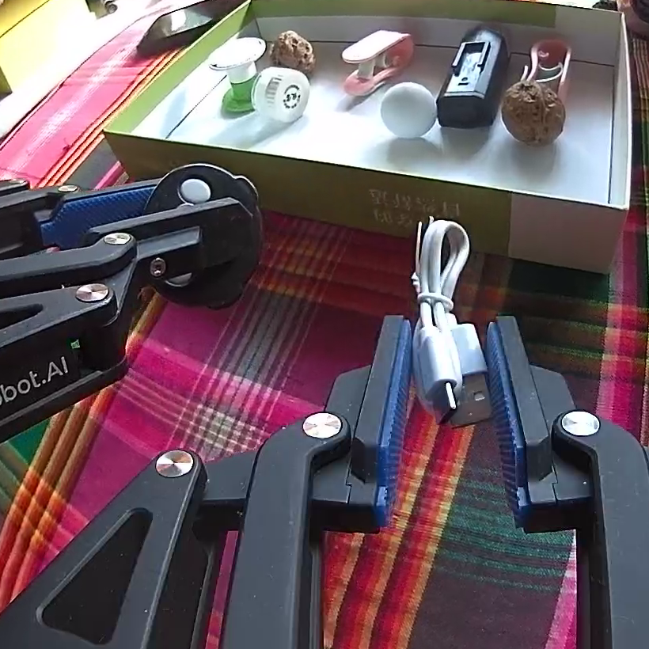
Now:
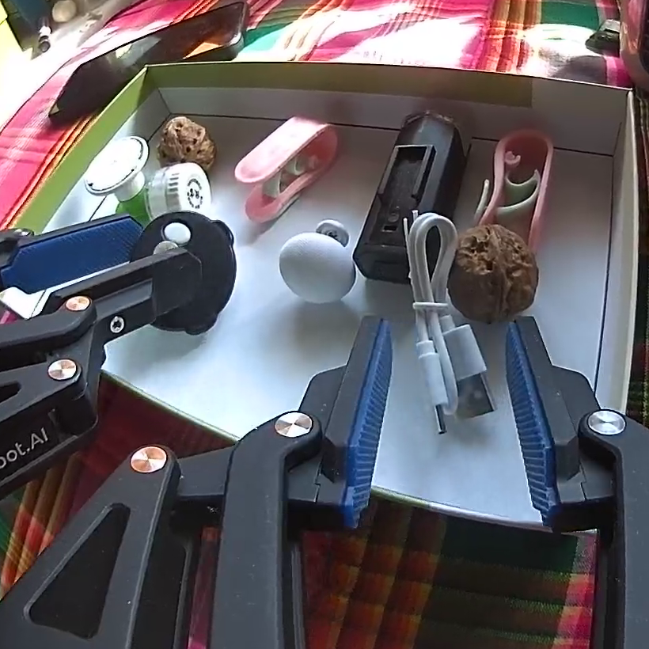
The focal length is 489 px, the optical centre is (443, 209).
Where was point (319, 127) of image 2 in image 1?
[402, 35]
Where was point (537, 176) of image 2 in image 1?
[561, 65]
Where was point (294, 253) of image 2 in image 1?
[397, 93]
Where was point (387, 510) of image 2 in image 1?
hidden
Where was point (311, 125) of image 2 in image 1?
[396, 33]
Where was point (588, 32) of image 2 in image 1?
[594, 0]
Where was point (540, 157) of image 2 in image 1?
[562, 55]
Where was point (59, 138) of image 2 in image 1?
[148, 64]
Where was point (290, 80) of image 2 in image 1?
[372, 8]
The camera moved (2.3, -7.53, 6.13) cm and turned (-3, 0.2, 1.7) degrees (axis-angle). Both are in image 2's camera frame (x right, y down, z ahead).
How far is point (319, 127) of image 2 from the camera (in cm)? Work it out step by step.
Same point in image 1: (402, 35)
Lens distortion: too large to triangulate
Depth by eye ≈ 18.7 cm
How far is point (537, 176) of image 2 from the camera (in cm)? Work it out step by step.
Same point in image 1: (561, 65)
Lens distortion: too large to triangulate
Depth by eye ≈ 16.9 cm
